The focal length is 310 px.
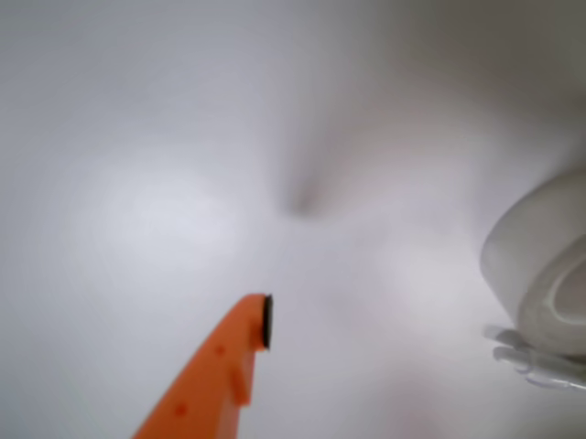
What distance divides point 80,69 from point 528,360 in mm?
144

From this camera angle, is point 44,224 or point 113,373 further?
point 113,373

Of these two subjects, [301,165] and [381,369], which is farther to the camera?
[381,369]

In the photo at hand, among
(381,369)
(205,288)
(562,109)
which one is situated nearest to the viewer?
(562,109)

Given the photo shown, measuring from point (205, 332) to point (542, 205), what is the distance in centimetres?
10.3

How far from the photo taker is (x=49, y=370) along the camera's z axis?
0.387 ft

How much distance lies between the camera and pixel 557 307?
7.6 centimetres

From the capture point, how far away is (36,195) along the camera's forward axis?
7.8cm

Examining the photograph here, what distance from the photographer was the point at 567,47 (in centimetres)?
5.9

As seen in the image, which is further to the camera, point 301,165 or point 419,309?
point 419,309

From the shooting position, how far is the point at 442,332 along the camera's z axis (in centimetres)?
10.4

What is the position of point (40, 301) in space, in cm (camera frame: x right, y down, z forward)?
(-8.3, 2.4, 9.8)

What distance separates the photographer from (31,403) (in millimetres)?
132

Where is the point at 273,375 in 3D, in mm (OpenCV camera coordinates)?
(-11, 57, 118)

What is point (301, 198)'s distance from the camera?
7.7 cm

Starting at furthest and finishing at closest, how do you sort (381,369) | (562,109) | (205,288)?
(381,369)
(205,288)
(562,109)

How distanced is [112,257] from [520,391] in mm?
156

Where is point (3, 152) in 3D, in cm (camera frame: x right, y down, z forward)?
(-7.1, -1.7, 7.2)

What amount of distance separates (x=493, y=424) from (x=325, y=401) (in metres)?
0.078

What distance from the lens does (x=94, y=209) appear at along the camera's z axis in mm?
80

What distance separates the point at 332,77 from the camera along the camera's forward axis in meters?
0.063

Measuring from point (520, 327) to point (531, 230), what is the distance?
24 mm
